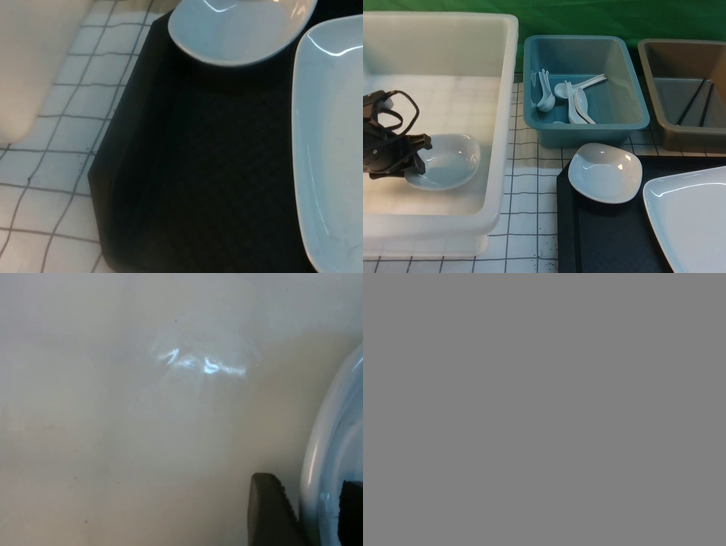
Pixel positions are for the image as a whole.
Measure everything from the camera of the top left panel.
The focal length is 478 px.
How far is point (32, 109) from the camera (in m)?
0.473
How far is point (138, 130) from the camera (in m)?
0.404
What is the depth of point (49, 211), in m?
0.422
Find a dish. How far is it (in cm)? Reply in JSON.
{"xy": [240, 24], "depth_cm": 46.9}
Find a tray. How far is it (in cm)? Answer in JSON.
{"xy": [212, 187], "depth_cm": 39.2}
